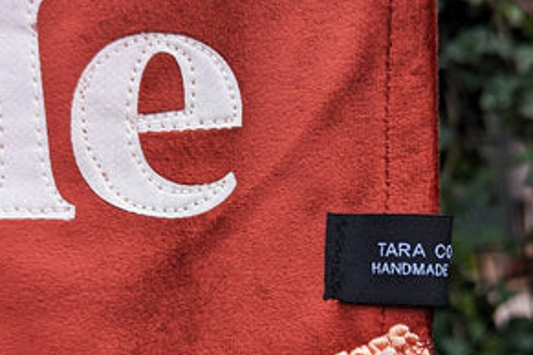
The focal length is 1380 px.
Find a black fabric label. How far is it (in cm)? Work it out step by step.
Pixel: (389, 258)
Edge pixels: (326, 258), (451, 260)
Span in the image = √((451 - 326)² + (260 - 258)²) = 125 px
Actual span ≈ 3.7 cm
Distance = focal length × actual span / span in the image = 1380 × 3.7 / 125 = 40.8 cm
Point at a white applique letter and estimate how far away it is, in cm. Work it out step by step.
Pixel: (125, 123)
Edge pixels: (132, 211), (167, 33)
Span in the image = √((167 - 132)² + (211 - 33)²) = 181 px
Actual span ≈ 5.4 cm
Distance = focal length × actual span / span in the image = 1380 × 5.4 / 181 = 41.2 cm
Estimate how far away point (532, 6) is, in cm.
63.2
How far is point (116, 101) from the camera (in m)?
0.413
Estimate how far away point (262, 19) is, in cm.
41.2
